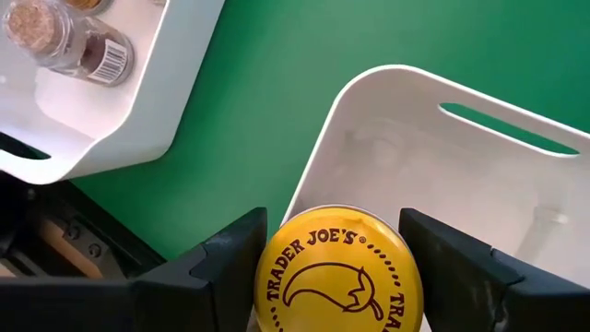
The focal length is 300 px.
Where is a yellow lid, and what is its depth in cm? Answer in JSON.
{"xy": [338, 284], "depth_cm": 7.9}
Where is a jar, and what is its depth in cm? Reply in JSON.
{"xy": [72, 44], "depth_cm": 17.1}
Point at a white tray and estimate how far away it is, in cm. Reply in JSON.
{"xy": [46, 105], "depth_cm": 23.5}
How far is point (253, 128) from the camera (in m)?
0.21
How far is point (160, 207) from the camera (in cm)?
22.4
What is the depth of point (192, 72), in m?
0.20
